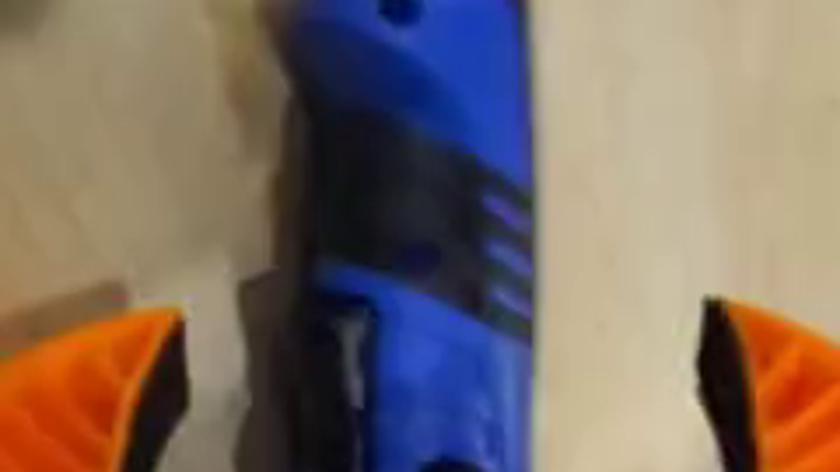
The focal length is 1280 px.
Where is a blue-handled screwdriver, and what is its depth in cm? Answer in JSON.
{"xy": [393, 386], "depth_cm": 21.7}
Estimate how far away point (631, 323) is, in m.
0.31
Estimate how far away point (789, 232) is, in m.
0.35
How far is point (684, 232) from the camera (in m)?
0.32
